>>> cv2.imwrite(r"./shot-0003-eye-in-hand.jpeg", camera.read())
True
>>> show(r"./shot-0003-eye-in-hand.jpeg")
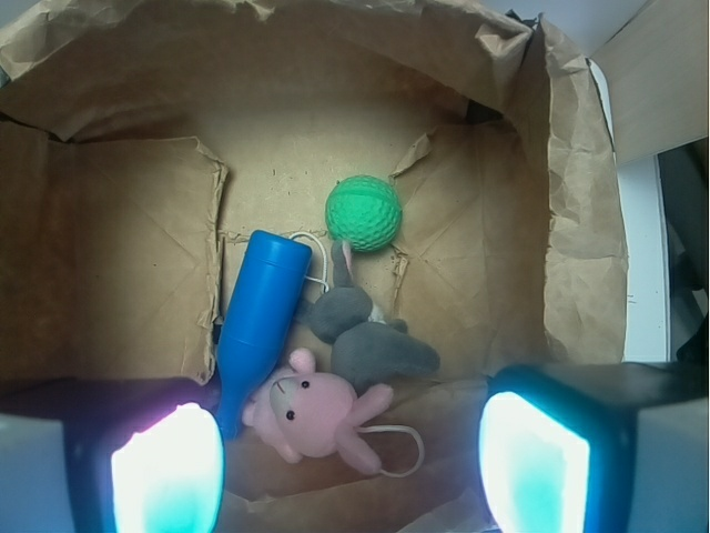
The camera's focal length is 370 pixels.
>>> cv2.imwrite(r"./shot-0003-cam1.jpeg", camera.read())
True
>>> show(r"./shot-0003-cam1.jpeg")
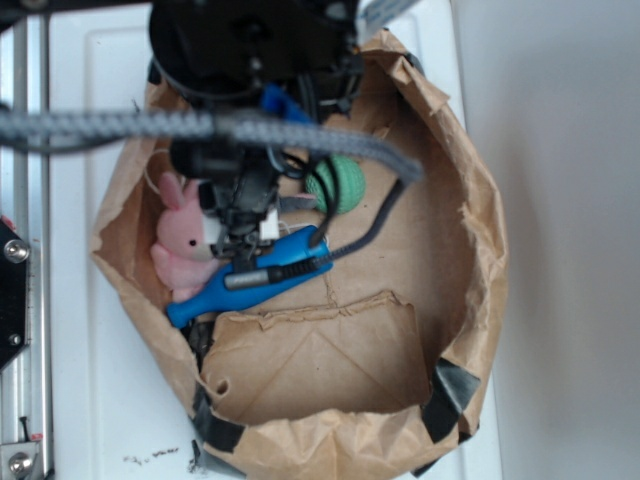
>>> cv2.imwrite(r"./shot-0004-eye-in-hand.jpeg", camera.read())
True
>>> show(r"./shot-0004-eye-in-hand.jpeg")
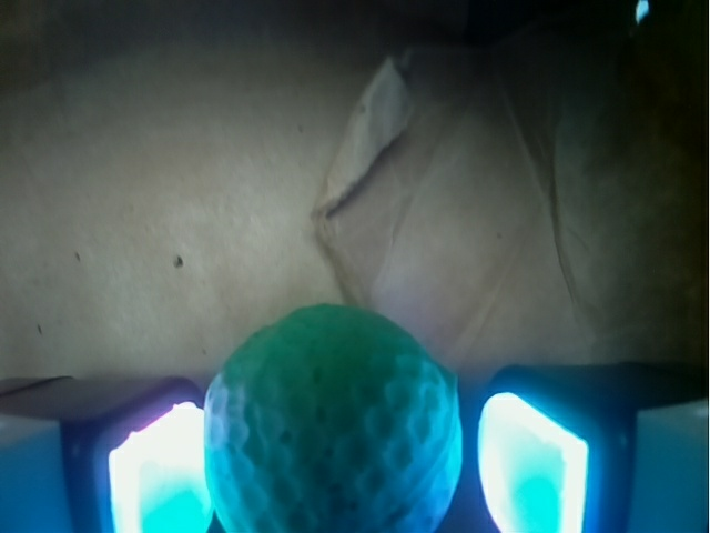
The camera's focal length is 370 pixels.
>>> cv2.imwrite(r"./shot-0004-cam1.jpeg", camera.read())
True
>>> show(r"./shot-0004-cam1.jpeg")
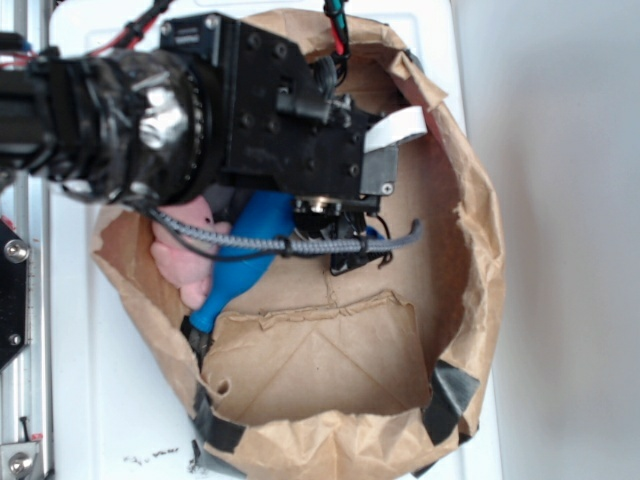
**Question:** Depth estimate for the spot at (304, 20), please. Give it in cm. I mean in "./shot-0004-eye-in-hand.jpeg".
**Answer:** 8.3 centimeters

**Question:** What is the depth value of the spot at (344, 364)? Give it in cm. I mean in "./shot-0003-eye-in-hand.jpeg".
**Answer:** 18.1 centimeters

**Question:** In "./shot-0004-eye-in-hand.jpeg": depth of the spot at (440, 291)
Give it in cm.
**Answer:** 8.7 centimeters

